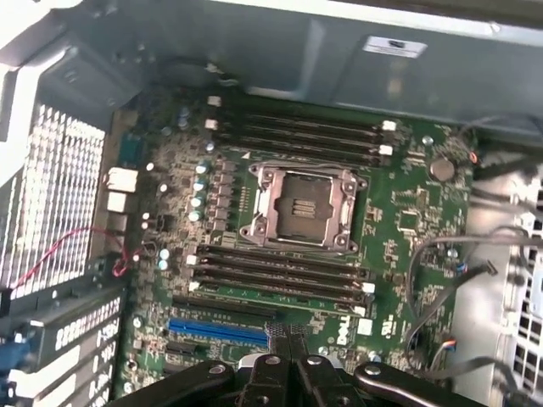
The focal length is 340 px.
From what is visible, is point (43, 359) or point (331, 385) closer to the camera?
point (331, 385)

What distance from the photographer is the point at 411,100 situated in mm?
260

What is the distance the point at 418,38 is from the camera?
0.175 meters

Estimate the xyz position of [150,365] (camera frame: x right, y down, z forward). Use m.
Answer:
(-0.108, 0.142, 0.297)

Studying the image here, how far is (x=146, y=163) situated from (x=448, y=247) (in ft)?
0.910

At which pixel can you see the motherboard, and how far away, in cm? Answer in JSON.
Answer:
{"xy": [406, 220], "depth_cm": 29.5}

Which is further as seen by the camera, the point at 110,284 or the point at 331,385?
the point at 110,284

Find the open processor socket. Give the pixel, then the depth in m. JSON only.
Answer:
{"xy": [300, 208], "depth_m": 0.294}

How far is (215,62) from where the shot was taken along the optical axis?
0.811 ft

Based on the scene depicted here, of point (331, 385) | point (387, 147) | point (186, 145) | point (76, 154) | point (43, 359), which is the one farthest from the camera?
point (186, 145)

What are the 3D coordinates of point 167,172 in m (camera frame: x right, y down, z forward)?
(-0.092, -0.031, 0.299)

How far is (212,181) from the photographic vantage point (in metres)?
0.298

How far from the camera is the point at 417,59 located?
0.197 meters

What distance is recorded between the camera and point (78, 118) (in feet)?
0.740

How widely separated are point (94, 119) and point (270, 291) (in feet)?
0.640

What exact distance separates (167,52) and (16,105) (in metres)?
0.108

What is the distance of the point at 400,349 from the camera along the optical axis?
293 mm

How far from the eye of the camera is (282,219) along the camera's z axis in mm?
294

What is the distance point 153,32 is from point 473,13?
0.181 meters
